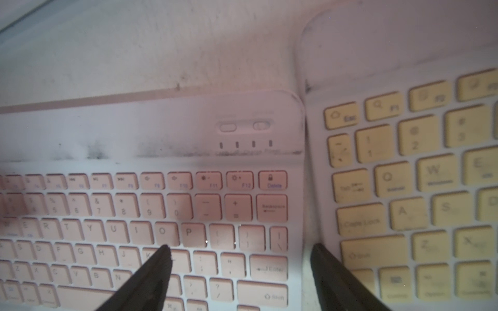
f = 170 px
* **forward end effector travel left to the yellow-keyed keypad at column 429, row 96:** 0.017 m
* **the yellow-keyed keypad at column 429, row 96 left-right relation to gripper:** Right
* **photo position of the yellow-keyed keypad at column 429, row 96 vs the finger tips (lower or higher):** Higher
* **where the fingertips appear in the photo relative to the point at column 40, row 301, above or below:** Above
